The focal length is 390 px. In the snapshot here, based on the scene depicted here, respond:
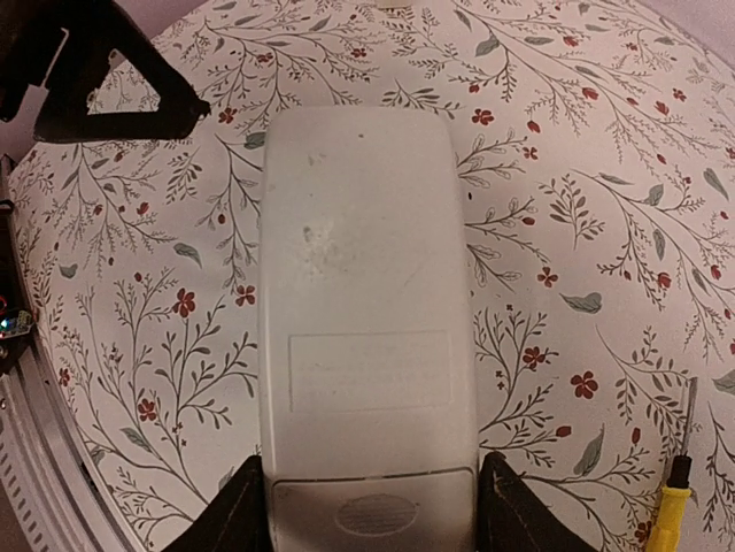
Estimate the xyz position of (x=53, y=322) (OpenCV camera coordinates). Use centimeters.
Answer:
(-26.3, 4.0, 25.2)

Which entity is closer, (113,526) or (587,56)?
(113,526)

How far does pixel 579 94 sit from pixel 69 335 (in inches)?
17.87

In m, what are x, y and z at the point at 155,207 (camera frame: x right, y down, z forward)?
(-0.168, -0.052, 0.274)

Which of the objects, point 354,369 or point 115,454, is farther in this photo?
point 115,454

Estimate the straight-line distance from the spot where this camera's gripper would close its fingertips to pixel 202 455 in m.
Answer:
0.163

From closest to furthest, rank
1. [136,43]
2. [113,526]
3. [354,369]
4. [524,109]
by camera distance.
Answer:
[354,369], [136,43], [113,526], [524,109]

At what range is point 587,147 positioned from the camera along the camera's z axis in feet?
0.816

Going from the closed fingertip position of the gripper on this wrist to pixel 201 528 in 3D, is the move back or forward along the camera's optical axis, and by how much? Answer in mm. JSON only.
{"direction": "back", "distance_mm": 34}

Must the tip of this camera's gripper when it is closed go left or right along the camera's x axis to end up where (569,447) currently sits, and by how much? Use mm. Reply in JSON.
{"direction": "right", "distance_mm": 110}

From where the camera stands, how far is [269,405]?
0.276ft

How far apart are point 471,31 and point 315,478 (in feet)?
1.203

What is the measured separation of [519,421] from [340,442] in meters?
0.148

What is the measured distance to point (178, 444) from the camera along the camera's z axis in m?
0.210

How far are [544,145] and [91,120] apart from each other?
0.273 meters

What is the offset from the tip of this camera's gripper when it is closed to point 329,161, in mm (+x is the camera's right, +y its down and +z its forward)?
(-12, -81, 5)

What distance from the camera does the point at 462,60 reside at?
0.292m

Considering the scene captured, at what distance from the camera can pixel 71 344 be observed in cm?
24.3

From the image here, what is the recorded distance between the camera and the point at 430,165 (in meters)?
0.100

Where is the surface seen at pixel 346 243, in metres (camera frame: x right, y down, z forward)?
(-0.006, -0.007, 0.094)

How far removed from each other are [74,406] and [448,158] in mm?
301

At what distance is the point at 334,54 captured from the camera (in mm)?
311

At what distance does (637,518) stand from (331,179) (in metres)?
0.245

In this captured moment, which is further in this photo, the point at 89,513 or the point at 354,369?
the point at 89,513

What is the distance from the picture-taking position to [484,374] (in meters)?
0.206

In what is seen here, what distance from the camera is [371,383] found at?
87 mm

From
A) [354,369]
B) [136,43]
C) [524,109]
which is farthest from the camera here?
[524,109]
